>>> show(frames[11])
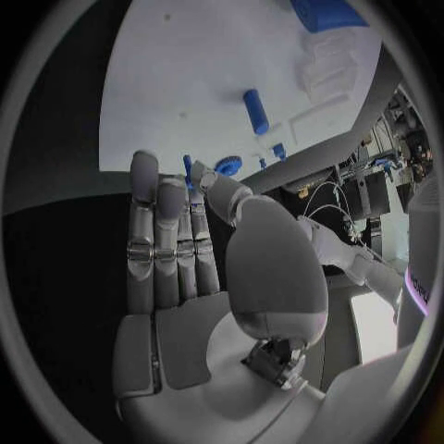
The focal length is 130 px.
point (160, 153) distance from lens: 0.168m
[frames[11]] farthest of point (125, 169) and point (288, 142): point (288, 142)
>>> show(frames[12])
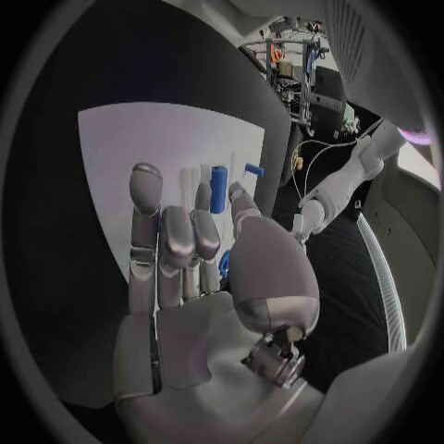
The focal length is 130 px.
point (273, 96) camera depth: 0.298m
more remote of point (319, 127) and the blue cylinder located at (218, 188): point (319, 127)
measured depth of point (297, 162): 1.734m
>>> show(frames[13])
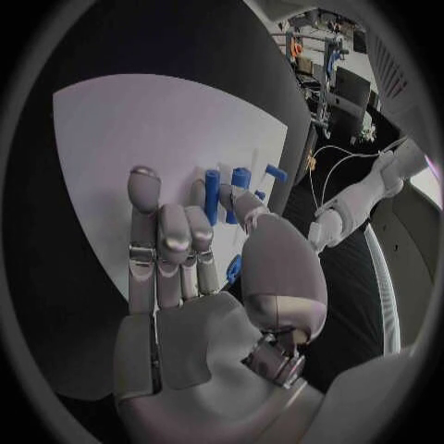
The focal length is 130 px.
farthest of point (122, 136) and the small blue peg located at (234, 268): the small blue peg located at (234, 268)
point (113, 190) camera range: 0.073m
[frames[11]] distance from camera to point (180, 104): 0.102m
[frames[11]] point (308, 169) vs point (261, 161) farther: point (308, 169)
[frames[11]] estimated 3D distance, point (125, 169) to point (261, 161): 0.273m
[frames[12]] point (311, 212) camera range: 0.310m
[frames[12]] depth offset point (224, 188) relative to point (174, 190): 0.032m
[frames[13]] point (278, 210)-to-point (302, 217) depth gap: 1.073m
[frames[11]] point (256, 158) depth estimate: 0.284m
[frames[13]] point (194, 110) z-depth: 0.096m
